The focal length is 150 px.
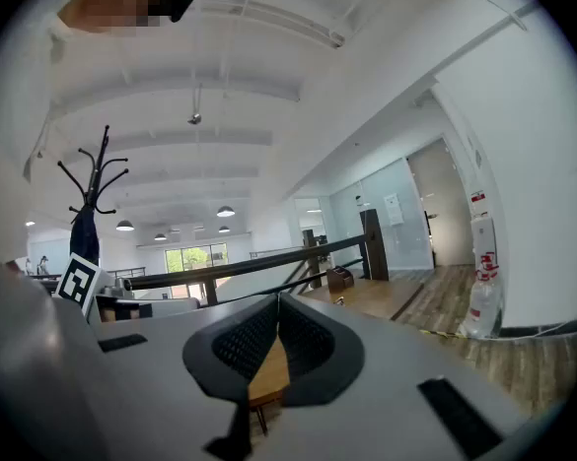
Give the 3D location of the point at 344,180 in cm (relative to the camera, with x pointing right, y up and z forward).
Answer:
(156.8, 136.9, 386.5)

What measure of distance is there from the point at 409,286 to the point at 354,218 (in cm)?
350.7

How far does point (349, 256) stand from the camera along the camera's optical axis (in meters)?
4.14

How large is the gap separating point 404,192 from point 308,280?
9.939 feet

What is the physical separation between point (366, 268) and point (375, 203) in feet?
8.20

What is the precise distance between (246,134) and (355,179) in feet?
9.70

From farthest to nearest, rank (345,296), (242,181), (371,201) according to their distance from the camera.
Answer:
(242,181), (371,201), (345,296)

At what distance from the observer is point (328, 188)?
4.40 metres

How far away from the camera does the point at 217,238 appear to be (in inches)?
233.39

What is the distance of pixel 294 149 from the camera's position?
2542mm

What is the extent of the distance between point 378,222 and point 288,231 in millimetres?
2431

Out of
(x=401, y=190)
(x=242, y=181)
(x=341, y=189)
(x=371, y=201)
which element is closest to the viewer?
(x=401, y=190)

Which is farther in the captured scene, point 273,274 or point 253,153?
point 253,153

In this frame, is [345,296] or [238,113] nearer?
[345,296]

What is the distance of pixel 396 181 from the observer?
2788 mm

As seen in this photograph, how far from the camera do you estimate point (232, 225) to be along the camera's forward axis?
6.27m

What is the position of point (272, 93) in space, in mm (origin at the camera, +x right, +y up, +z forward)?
(-249, 2301, 1915)

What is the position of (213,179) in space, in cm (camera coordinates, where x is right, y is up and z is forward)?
(-230.9, 155.3, 412.0)

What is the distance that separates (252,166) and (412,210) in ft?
14.37

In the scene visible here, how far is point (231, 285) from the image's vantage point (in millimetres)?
2205

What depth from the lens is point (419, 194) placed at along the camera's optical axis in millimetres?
2461

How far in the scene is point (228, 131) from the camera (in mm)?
2767

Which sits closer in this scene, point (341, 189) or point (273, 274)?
point (273, 274)
